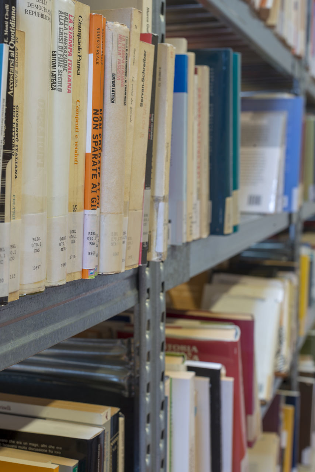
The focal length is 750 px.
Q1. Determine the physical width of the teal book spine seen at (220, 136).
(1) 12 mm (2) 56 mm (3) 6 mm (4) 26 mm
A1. 4

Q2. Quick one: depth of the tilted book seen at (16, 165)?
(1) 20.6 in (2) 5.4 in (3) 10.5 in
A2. 1

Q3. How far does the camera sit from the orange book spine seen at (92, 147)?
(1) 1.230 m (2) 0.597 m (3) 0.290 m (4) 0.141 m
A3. 2

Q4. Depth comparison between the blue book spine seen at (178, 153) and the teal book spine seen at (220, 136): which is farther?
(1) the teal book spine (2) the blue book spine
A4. 1

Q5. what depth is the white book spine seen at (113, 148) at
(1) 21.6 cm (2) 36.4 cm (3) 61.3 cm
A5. 3

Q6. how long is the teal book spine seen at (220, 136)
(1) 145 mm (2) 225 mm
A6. 2

